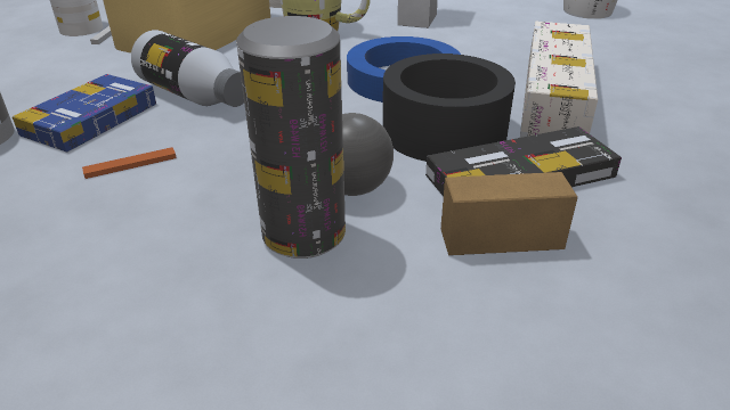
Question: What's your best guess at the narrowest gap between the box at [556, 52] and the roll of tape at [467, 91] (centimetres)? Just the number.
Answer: 1

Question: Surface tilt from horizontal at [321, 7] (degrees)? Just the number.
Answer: 84

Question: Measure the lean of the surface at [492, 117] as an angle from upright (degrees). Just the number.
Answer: 0

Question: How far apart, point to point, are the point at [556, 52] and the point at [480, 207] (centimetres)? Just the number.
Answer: 25

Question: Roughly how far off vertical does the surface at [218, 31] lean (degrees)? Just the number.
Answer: 0

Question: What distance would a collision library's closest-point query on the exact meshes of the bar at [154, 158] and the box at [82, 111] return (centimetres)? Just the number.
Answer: 4

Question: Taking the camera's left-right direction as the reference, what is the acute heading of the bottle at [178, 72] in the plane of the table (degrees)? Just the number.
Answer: 39

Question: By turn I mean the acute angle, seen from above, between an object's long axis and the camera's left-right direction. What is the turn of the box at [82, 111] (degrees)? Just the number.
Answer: 62

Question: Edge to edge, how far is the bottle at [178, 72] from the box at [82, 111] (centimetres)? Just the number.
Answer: 1

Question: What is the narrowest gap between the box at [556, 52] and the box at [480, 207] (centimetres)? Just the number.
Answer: 11

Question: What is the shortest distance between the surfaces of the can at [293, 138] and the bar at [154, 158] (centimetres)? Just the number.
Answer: 12

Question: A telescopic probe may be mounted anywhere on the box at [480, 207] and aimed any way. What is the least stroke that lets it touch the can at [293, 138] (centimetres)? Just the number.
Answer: 6

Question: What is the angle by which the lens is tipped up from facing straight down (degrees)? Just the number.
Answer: 55

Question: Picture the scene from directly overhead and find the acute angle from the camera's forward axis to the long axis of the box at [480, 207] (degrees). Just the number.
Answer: 86

